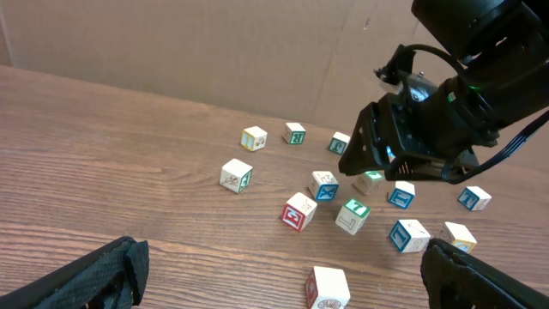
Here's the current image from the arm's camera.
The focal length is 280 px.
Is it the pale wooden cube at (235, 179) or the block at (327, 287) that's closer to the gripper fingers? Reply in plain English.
The nearer one: the block.
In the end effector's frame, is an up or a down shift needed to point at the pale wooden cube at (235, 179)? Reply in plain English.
Go down.
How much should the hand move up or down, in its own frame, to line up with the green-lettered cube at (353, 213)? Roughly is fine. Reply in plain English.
Go 146 mm down.
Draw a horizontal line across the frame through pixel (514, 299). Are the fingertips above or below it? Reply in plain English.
The fingertips appear above pixel (514, 299) in the frame.
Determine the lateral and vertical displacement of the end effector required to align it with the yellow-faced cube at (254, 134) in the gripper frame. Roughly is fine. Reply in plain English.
Go 35 mm left and 99 mm down.
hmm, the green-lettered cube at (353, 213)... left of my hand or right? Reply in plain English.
I'd say right.
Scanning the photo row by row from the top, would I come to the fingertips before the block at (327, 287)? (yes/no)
Yes.
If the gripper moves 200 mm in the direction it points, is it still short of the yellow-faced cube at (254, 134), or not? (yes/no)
Yes
